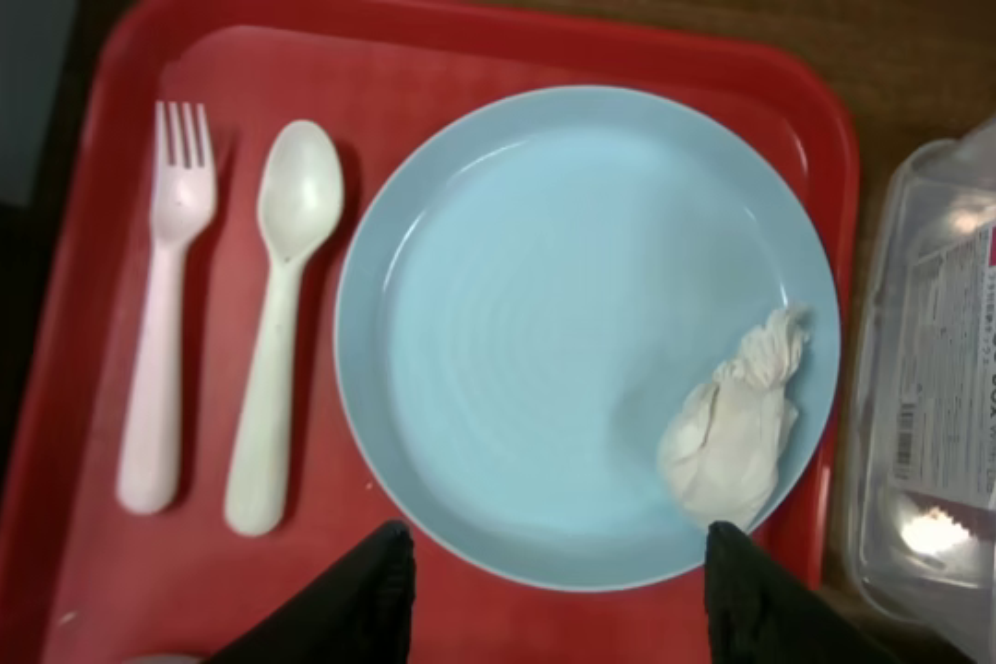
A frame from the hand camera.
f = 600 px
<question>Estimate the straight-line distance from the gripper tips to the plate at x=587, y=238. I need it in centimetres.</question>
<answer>about 16.2 cm</answer>
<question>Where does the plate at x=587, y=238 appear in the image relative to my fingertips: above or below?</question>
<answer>above</answer>
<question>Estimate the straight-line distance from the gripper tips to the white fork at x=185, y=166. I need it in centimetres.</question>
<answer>about 23.3 cm</answer>
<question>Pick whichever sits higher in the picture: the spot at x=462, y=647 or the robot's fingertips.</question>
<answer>the robot's fingertips</answer>
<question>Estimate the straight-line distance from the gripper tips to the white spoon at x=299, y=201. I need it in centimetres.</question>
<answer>about 19.5 cm</answer>
